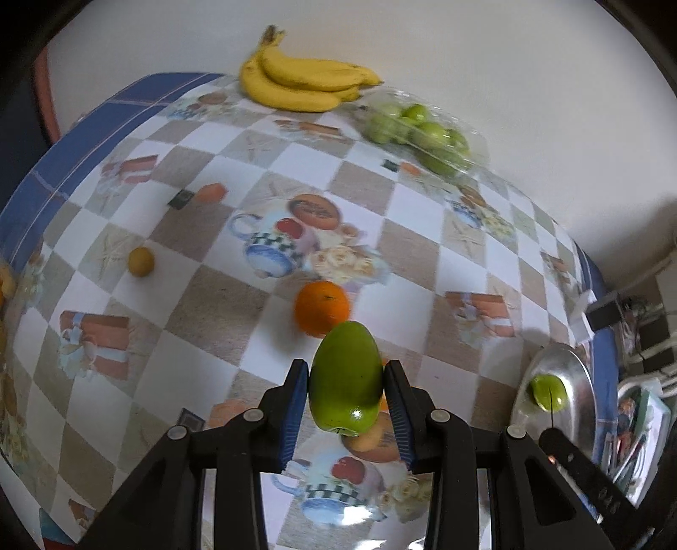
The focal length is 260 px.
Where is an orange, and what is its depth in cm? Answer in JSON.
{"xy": [323, 304], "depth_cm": 16.8}
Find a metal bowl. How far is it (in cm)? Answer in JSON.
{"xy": [558, 359], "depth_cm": 23.0}
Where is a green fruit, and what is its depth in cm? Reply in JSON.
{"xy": [346, 373], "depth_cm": 11.1}
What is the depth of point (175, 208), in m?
0.198
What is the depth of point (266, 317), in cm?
18.7
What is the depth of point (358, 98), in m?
0.346
